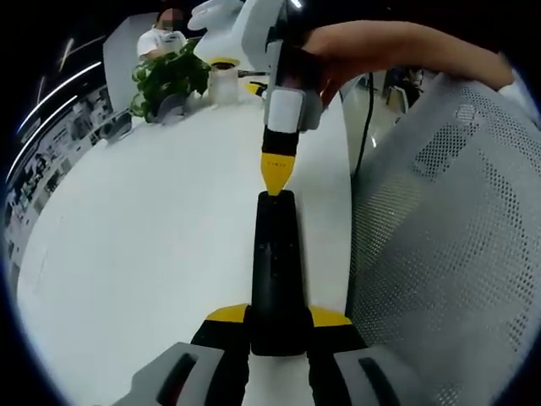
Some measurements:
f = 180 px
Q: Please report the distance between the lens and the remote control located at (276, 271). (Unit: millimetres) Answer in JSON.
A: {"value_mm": 114}
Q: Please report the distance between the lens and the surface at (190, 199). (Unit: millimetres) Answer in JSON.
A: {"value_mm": 192}
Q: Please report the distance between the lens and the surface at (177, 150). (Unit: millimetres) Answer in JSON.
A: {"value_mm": 274}
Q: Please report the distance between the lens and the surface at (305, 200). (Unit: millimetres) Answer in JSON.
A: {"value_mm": 190}
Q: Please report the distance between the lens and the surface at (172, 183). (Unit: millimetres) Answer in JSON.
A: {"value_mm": 213}
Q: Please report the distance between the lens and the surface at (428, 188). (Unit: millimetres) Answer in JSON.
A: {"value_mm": 103}
